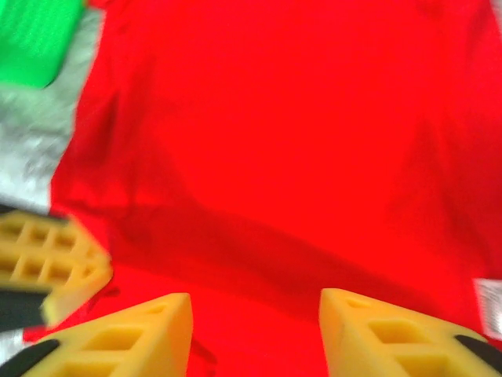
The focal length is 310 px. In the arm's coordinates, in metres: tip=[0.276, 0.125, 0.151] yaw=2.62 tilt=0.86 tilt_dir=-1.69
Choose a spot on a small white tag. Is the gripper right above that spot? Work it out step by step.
Small white tag: at (489, 290)
Spot straight below the gripper: (336, 297)
Error right in the image ≈ 0.087 m
Error up in the image ≈ 0.003 m
Image right, in the arm's axes = (cos(yaw), sin(yaw)) = (cos(2.62), sin(2.62)) = (-0.867, 0.498)
Image up, in the arm's axes = (-sin(yaw), cos(yaw)) = (-0.498, -0.867)
Move = error right × image right + error up × image up = 0.087 × (-0.867, 0.498) + 0.003 × (-0.498, -0.867) = (-0.077, 0.041) m
New position = tip + move = (0.276, 0.125) + (-0.077, 0.041) = (0.199, 0.166) m
Distance to move = √((-0.077)² + 0.041²) = 0.087 m
Lined up (within 0.02 m)? 0.087 ≥ 0.02, so no
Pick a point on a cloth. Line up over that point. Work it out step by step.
Cloth: at (269, 152)
Spot straight below the gripper: (336, 297)
Error right in the image ≈ -0.042 m
Error up in the image ≈ 0.115 m
Image right, in the arm's axes = (cos(yaw), sin(yaw)) = (cos(2.62), sin(2.62)) = (-0.867, 0.498)
Image up, in the arm's axes = (-sin(yaw), cos(yaw)) = (-0.498, -0.867)
Move = error right × image right + error up × image up = -0.042 × (-0.867, 0.498) + 0.115 × (-0.498, -0.867) = (-0.021, -0.121) m
New position = tip + move = (0.276, 0.125) + (-0.021, -0.121) = (0.255, 0.004) m
Distance to move = √((-0.021)² + (-0.121)²) = 0.123 m
Already lined up (within 0.02 m)? 0.123 ≥ 0.02, so no
